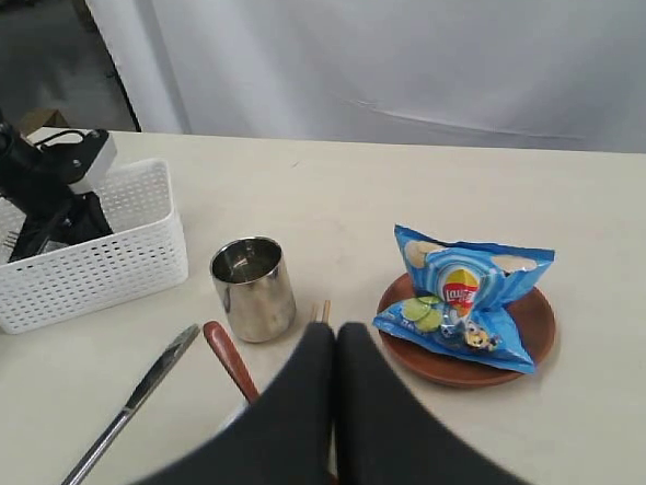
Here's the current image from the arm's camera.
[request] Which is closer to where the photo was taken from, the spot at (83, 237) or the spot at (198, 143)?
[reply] spot at (83, 237)
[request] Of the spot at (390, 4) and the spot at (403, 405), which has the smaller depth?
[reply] spot at (403, 405)
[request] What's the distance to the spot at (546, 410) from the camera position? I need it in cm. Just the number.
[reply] 41.0
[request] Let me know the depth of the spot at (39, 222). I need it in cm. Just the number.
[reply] 54.0
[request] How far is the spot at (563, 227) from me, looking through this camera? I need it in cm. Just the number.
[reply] 57.1
